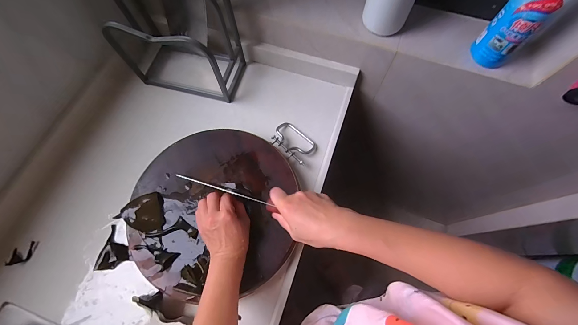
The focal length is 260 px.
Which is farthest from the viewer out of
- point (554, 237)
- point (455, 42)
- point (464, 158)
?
point (554, 237)

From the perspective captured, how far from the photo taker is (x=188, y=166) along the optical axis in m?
0.49

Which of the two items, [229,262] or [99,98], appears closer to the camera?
[229,262]

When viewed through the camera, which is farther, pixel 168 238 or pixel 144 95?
pixel 144 95

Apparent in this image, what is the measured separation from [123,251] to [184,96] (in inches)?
14.28

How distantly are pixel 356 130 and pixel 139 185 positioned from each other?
561 millimetres

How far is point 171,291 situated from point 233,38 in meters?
0.50

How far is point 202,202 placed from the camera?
41.8cm

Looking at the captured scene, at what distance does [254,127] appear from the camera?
574 millimetres

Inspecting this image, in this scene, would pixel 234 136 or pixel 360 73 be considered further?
pixel 360 73

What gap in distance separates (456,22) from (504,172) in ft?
1.52

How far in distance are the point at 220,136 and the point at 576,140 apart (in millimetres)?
770

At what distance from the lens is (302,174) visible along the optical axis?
20.66 inches

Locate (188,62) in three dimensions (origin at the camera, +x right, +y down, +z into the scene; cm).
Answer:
(-24.7, -24.3, 63.1)

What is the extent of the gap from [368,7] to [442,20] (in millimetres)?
158

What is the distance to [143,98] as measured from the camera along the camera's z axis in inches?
24.39

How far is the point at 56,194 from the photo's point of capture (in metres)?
0.51

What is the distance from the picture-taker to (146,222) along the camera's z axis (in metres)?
0.45

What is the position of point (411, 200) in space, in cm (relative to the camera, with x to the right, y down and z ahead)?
(50.0, 15.5, 105.1)

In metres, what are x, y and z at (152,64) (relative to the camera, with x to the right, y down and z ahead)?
(-0.313, -0.226, 0.594)

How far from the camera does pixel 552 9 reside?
1.179 feet

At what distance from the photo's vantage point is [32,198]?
488 mm

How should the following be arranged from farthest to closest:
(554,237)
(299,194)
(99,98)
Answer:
(554,237) > (99,98) > (299,194)
